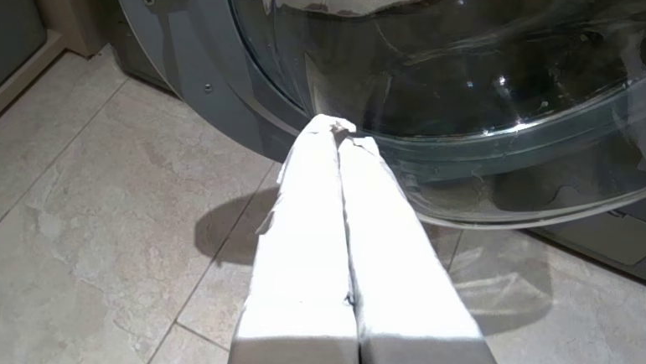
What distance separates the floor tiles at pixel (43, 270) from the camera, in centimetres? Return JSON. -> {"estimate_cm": 76.2}
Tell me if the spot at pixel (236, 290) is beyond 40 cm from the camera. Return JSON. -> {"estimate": true}
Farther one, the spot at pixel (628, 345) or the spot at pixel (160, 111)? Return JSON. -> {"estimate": "spot at pixel (160, 111)"}
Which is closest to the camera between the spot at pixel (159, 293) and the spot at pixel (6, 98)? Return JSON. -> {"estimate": "spot at pixel (159, 293)"}
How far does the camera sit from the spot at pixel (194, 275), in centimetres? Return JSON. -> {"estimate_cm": 78.7}
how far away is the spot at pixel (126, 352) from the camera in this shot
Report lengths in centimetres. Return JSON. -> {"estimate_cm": 71.7}
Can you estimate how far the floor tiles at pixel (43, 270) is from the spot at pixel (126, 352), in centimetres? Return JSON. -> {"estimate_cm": 17.9}
